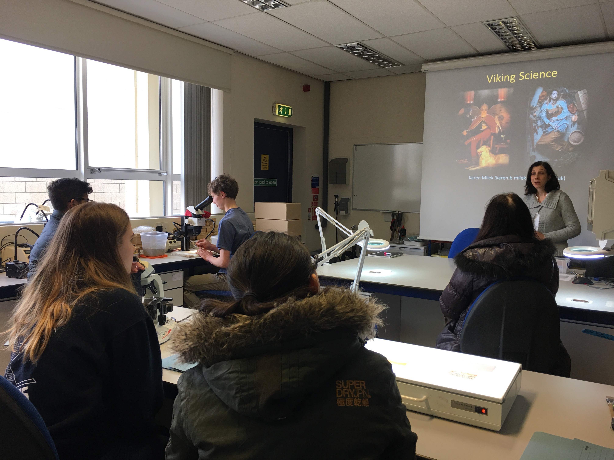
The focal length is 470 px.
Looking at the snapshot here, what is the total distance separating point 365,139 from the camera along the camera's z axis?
6137 millimetres

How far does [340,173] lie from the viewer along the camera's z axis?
20.7 feet

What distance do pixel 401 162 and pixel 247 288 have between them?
204 inches

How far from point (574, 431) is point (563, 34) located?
411cm

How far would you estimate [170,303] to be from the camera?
2.04m

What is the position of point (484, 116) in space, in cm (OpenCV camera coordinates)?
(189, -120, 495)

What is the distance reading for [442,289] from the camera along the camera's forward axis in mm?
2646

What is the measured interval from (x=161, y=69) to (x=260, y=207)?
1.83 meters

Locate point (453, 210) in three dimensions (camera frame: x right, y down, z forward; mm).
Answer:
(1642, -214, 5223)

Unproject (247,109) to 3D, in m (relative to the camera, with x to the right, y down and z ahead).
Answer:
(-0.66, -1.34, 5.21)

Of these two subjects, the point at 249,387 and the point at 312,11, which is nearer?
the point at 249,387

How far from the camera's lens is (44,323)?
1.19 m

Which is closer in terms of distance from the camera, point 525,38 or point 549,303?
point 549,303

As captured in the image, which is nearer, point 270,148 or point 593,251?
point 593,251

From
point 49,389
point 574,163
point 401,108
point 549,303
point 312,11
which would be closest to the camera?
point 49,389

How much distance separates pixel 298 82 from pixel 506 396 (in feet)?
17.4

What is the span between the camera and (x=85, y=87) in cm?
387

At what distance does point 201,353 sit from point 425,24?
3.97 m

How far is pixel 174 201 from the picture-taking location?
191 inches

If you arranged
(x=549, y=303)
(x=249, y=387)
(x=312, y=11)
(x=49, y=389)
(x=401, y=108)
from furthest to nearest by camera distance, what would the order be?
(x=401, y=108) → (x=312, y=11) → (x=549, y=303) → (x=49, y=389) → (x=249, y=387)

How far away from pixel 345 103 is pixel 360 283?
3.94 m

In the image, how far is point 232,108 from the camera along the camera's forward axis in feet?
16.5

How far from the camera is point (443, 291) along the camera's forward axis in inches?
95.3
